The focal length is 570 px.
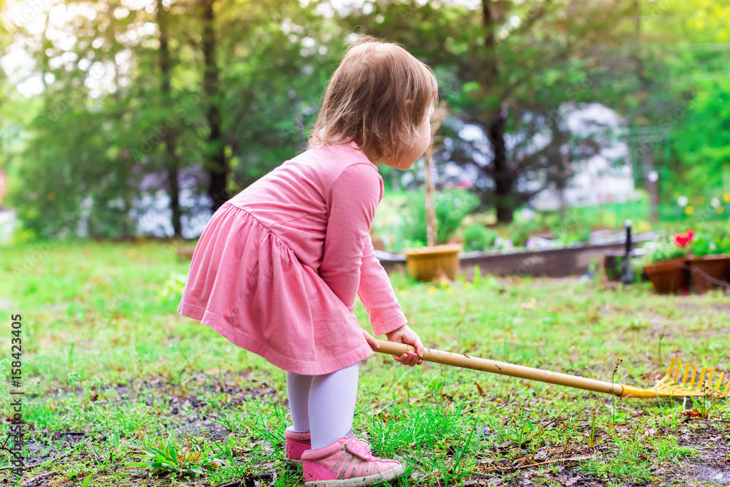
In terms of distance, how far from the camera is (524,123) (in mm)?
8812

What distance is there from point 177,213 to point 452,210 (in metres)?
5.48

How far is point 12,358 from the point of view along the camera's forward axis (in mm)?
2828

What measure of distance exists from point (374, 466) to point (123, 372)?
1.62 meters

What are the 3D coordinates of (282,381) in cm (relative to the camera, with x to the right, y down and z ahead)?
(-37, 62, 253)

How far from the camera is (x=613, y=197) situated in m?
9.22

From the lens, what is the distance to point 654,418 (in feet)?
6.33

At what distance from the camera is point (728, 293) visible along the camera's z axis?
13.9 ft

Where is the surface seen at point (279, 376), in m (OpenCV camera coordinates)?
(-0.39, 0.61, 2.61)

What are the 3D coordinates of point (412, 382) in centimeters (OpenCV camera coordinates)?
(20, 60, 243)

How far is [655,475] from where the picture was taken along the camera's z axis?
1.56 meters

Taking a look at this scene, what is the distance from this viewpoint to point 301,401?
5.57 feet

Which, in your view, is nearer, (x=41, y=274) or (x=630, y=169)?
(x=41, y=274)

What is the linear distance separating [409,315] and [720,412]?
2050 millimetres

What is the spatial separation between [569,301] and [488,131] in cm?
529

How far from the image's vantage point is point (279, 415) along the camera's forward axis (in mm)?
2033

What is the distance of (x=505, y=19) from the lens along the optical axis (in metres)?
8.52

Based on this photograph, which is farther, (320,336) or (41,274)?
(41,274)

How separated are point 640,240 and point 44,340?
5886mm

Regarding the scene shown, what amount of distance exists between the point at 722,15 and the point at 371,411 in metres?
8.91

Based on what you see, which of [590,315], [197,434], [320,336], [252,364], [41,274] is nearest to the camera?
[320,336]

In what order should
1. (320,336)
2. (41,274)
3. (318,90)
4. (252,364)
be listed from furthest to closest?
1. (318,90)
2. (41,274)
3. (252,364)
4. (320,336)

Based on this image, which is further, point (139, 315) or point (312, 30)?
point (312, 30)
